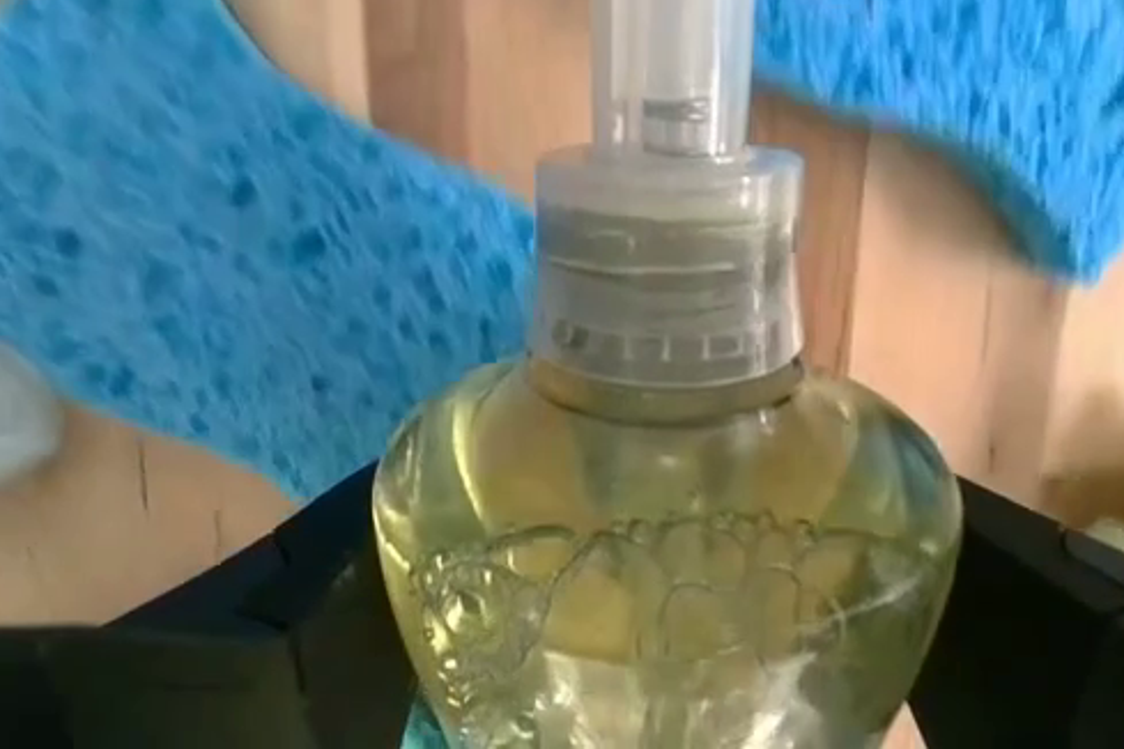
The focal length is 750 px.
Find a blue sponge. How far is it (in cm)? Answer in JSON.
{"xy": [244, 269], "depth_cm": 11.7}
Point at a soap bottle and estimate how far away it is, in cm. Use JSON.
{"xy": [670, 515], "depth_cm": 6.7}
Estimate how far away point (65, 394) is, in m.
0.118
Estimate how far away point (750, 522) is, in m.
0.067
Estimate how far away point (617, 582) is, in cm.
6.5
